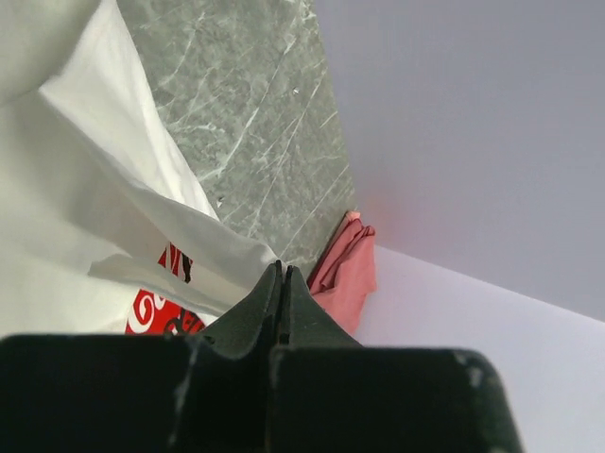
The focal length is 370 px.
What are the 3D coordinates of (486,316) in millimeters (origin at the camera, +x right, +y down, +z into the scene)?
(448, 212, 889)

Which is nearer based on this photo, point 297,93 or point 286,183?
point 297,93

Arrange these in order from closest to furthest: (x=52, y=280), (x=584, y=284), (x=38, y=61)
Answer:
(x=38, y=61)
(x=52, y=280)
(x=584, y=284)

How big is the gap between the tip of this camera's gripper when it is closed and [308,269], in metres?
0.62

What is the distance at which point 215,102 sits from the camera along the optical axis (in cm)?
39.1

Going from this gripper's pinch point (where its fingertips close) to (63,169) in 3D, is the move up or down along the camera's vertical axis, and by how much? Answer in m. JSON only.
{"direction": "up", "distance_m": 0.062}

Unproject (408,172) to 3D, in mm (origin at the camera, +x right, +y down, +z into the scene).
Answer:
(204, -108, 702)

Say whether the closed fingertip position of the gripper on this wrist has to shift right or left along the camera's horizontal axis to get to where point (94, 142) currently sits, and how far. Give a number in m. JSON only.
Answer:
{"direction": "left", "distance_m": 0.153}

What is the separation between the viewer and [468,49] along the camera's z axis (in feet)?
1.44

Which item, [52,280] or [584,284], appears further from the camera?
[584,284]

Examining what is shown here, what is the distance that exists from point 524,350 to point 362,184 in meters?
0.53

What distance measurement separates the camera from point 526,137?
50.3cm

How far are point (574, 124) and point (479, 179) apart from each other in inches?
7.00

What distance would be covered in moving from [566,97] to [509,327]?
60.8cm

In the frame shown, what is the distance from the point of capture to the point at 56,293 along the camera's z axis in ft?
0.98

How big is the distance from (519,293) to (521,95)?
59.6 cm

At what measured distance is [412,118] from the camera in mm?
580

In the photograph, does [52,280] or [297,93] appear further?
[297,93]

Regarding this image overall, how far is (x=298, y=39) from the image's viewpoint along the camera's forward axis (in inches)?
19.09

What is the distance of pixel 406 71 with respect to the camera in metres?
0.51

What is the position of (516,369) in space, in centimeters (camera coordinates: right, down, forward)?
(48.1, 31.5, 81.8)

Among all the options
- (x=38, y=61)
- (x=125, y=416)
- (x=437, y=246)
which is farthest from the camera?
(x=437, y=246)

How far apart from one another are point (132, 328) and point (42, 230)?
15.0 cm

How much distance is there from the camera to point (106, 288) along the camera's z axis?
0.34m

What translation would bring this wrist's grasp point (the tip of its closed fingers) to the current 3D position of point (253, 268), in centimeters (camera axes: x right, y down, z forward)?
(-1.6, 0.1, 2.2)

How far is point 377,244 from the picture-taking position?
3.470ft

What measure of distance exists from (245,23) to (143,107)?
160 millimetres
